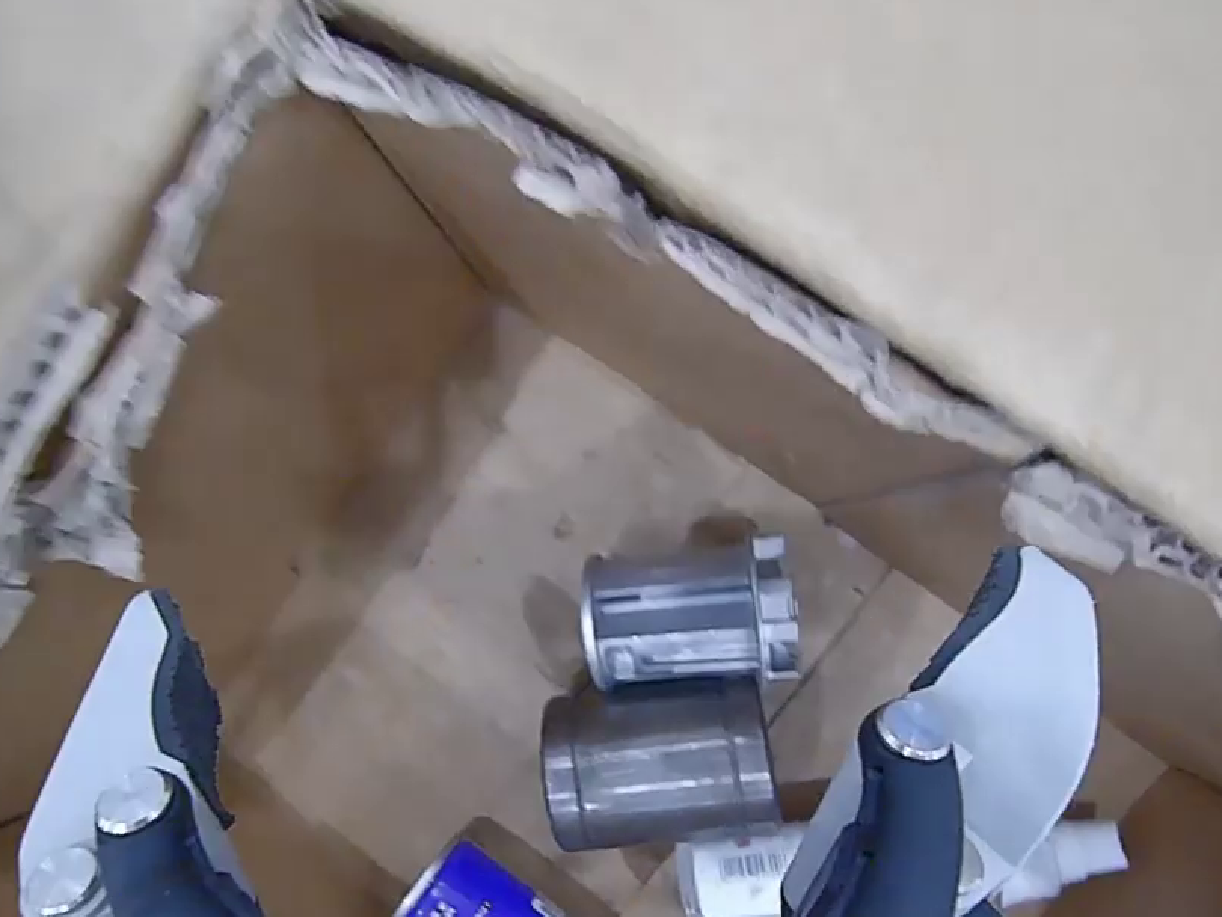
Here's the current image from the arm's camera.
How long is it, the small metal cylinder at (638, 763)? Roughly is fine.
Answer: 69 mm
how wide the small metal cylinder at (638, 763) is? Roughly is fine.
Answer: 46 mm
